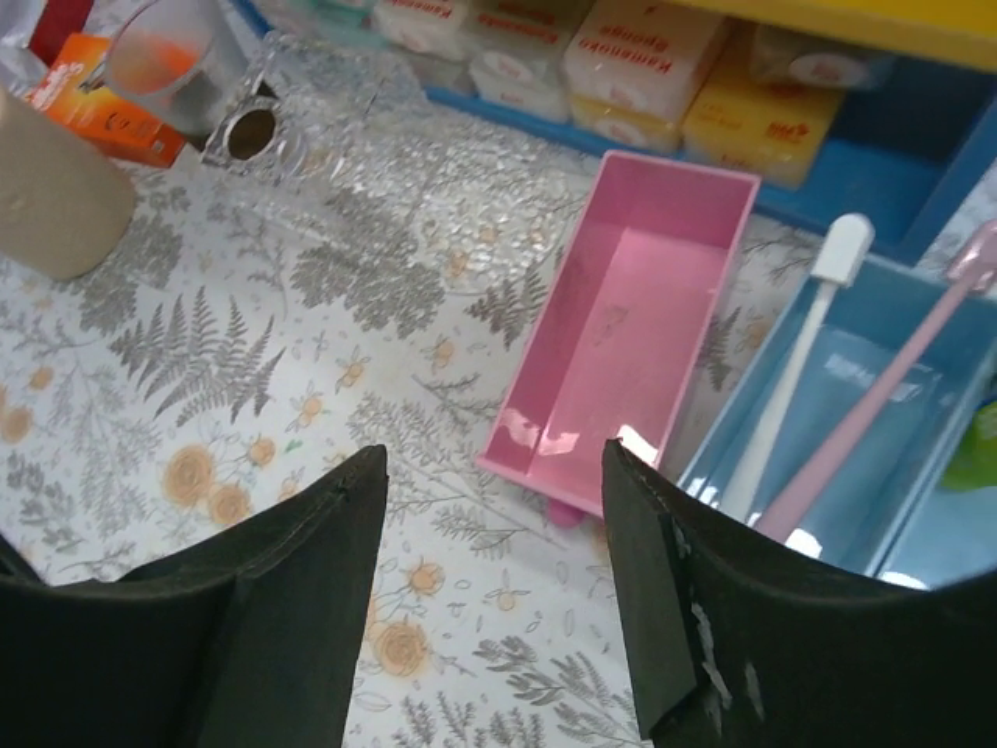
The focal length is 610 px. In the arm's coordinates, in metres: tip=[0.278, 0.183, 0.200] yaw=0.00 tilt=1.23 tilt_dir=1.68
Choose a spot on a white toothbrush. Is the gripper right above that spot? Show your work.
White toothbrush: at (849, 234)
Where the gripper would land: (575, 514)
Offset right in the image ≈ 0.115 m
Offset up in the image ≈ 0.101 m
Image right, in the arm's axes = (cos(yaw), sin(yaw)) = (cos(0.00), sin(0.00)) = (1.000, 0.000)
Image up, in the arm's axes = (-sin(yaw), cos(yaw)) = (0.000, 1.000)
Move = offset right × image right + offset up × image up = 0.115 × (1.000, 0.000) + 0.101 × (0.000, 1.000) = (0.115, 0.101) m
Goal = tip + move = (0.278, 0.183) + (0.115, 0.101) = (0.393, 0.284) m
Distance to move = √(0.115² + 0.101²) = 0.153 m
Lined up (within 0.02 m)? 0.153 ≥ 0.02, so no
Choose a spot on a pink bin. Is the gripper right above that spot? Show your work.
Pink bin: at (611, 354)
Where the gripper would land: (575, 514)
Offset right in the image ≈ 0.011 m
Offset up in the image ≈ 0.096 m
Image right, in the arm's axes = (cos(yaw), sin(yaw)) = (cos(0.00), sin(0.00)) = (1.000, 0.000)
Image up, in the arm's axes = (-sin(yaw), cos(yaw)) = (0.000, 1.000)
Move = offset right × image right + offset up × image up = 0.011 × (1.000, 0.000) + 0.096 × (0.000, 1.000) = (0.011, 0.096) m
Goal = tip + move = (0.278, 0.183) + (0.011, 0.096) = (0.289, 0.279) m
Distance to move = √(0.011² + 0.096²) = 0.097 m
Lined up (within 0.02 m)? 0.097 ≥ 0.02, so no
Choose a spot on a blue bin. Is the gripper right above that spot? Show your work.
Blue bin: at (852, 525)
Where the gripper would land: (575, 514)
Offset right in the image ≈ 0.117 m
Offset up in the image ≈ -0.001 m
Image right, in the arm's axes = (cos(yaw), sin(yaw)) = (cos(0.00), sin(0.00)) = (1.000, 0.000)
Image up, in the arm's axes = (-sin(yaw), cos(yaw)) = (0.000, 1.000)
Move = offset right × image right + offset up × image up = 0.117 × (1.000, 0.000) + (-0.001) × (0.000, 1.000) = (0.117, -0.001) m
Goal = tip + move = (0.278, 0.183) + (0.117, -0.001) = (0.395, 0.182) m
Distance to move = √(0.117² + (-0.001)²) = 0.117 m
Lined up (within 0.02 m)? 0.117 ≥ 0.02, so no
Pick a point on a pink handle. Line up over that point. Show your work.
Pink handle: at (784, 515)
Where the gripper would land: (575, 514)
Offset right in the image ≈ 0.085 m
Offset up in the image ≈ 0.002 m
Image right, in the arm's axes = (cos(yaw), sin(yaw)) = (cos(0.00), sin(0.00)) = (1.000, 0.000)
Image up, in the arm's axes = (-sin(yaw), cos(yaw)) = (0.000, 1.000)
Move = offset right × image right + offset up × image up = 0.085 × (1.000, 0.000) + 0.002 × (0.000, 1.000) = (0.085, 0.002) m
Goal = tip + move = (0.278, 0.183) + (0.085, 0.002) = (0.363, 0.185) m
Distance to move = √(0.085² + 0.002²) = 0.085 m
Lined up before moving (within 0.02 m)? 0.085 ≥ 0.02, so no
